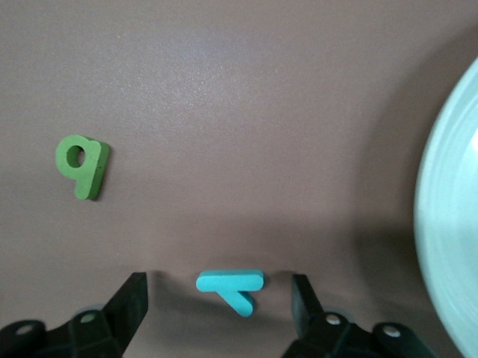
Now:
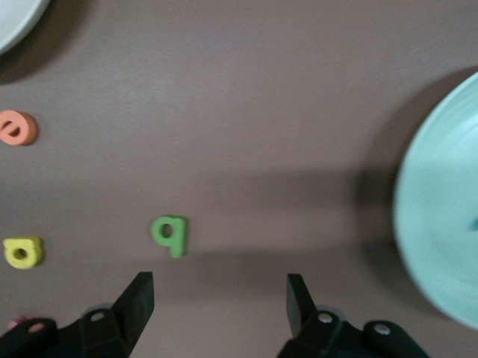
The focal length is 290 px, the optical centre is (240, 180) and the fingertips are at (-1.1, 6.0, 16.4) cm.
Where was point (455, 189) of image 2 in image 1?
out of view
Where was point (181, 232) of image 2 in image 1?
[96, 162]
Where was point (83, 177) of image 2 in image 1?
out of view
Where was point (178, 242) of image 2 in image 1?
[90, 176]
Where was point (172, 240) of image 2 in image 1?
[81, 171]
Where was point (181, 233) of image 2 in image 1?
[96, 163]
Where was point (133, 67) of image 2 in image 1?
out of view
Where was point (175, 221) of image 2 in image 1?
[92, 146]
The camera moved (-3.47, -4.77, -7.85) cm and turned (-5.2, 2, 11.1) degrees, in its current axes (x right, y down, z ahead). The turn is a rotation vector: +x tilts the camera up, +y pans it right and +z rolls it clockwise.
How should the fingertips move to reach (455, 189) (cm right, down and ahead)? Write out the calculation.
Match in image 1: out of view, so can't triangulate
Depth by eye ~ 20.9 cm
Right of the camera ~ 15.7 cm
Down from the camera ~ 0.7 cm
From the fingertips = (right, down, depth) - fingertips = (15.7, 0.7, 20.9) - (-1.1, 6.0, 16.4) = (16.8, -5.3, 4.5) cm
Would closing now pinch that exact spot? no
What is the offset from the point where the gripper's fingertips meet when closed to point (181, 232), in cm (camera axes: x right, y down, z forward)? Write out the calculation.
Match in image 1: (96, 162)
Lens distortion: small
Without the rotation = (96, 162) rotated by (5.2, -2, -11.1) degrees = (79, 165)
Parallax in x = 79 - 181 = -102 px
Pixels from centre = 79 - 240 = -161 px
Depth = (focal length * move right - pixels from centre * move ahead) / parallax = (290 * (-3.47) - (-161) * (-7.85)) / (-102) = (-1006.3 - 1263.85) / (-102) = -2270.15 / (-102) = 22.3 cm
Right of the camera = (x - centre x) * depth / focal length = (181 - 240) * 22.3 / 290 = -4.5 cm
Down from the camera = (y - centre y) * depth / focal length = (232 - 180) * 22.3 / 290 = 4.0 cm
From the fingertips = (right, down, depth) - fingertips = (-4.5, 4.0, 22.3) - (-1.1, 6.0, 16.4) = (-3.4, -2.0, 5.9) cm
Would closing now pinch that exact spot? no
